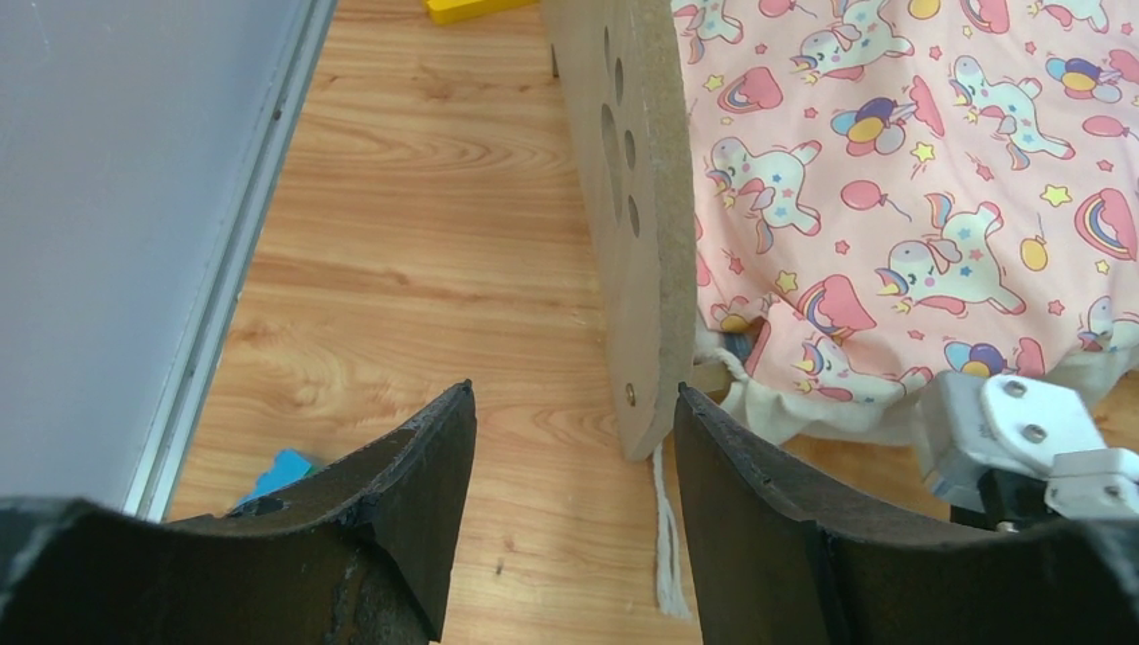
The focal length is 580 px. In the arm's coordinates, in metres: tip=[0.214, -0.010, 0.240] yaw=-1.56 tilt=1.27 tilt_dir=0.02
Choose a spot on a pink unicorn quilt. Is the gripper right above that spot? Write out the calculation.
Pink unicorn quilt: pixel (915, 141)
Spot straight below the gripper: (581, 491)
Gap right in the picture ≈ 0.148 m
Gap up in the picture ≈ 0.134 m
Picture right, in the arm's axes = (cos(yaw), sin(yaw)) = (cos(-1.56), sin(-1.56)) = (0.011, -1.000)
Picture up, in the arm's axes = (-sin(yaw), cos(yaw)) = (1.000, 0.011)
Move = gap right × picture right + gap up × picture up = 0.148 × (0.011, -1.000) + 0.134 × (1.000, 0.011) = (0.136, -0.147) m
New position = tip + move = (0.214, -0.010) + (0.136, -0.147) = (0.350, -0.157) m
Length of the move = √(0.136² + (-0.147)²) = 0.200 m
Lined up (within 0.02 m)? 0.200 ≥ 0.02, so no
